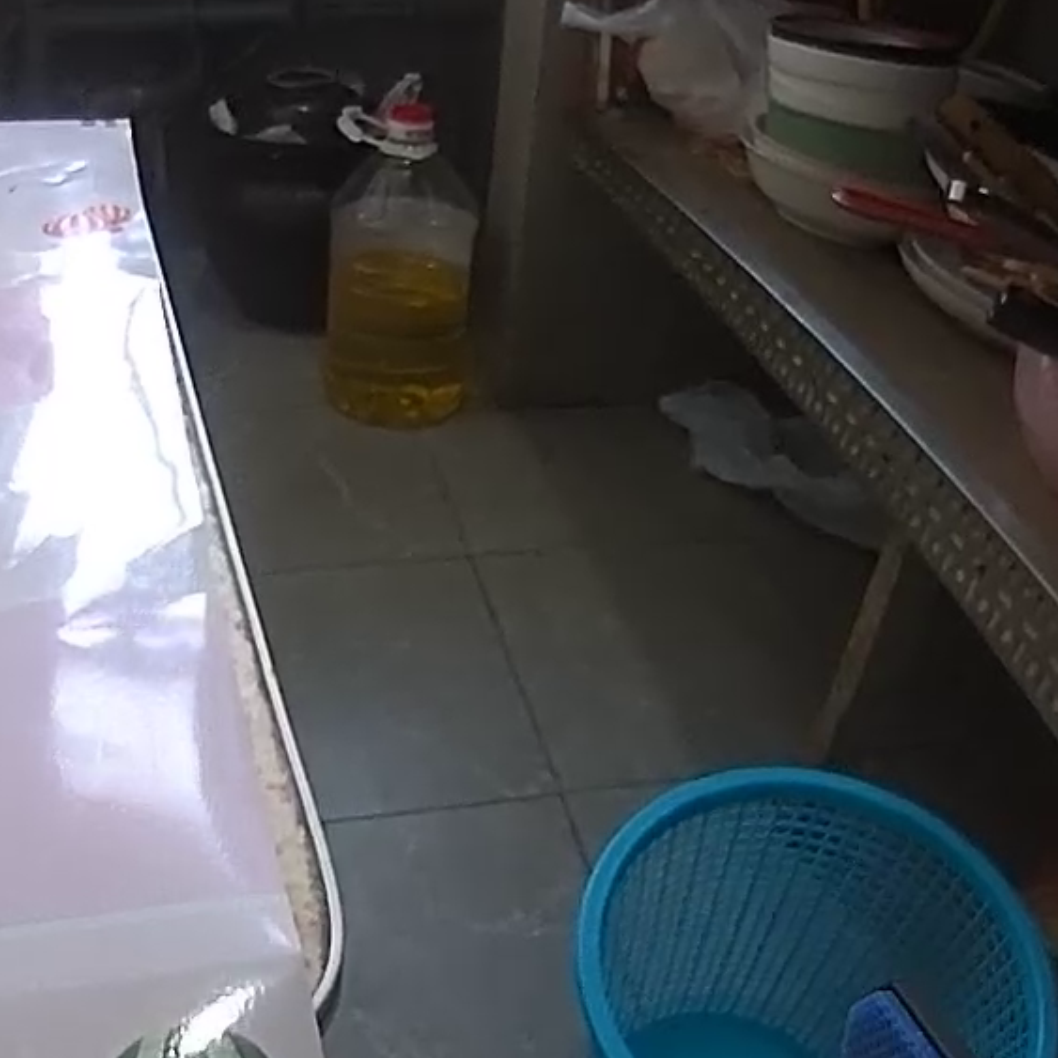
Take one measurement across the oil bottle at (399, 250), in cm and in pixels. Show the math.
Actual size: about 14.7 cm
Opposite edges: (331, 246), (470, 255)
Apparent size = sqrt((470 - 331)^2 + (255 - 246)^2) = 139 px
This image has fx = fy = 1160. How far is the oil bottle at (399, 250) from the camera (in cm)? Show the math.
Distance = focal length * actual size / apparent size = 1160 * 14.7 / 139 = 122.7 cm
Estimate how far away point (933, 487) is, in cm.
57.9
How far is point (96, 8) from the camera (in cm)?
135.4
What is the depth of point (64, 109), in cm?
146.0
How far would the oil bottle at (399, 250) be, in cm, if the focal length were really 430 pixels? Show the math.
Distance = focal length * actual size / apparent size = 430 * 14.7 / 139 = 45.5 cm
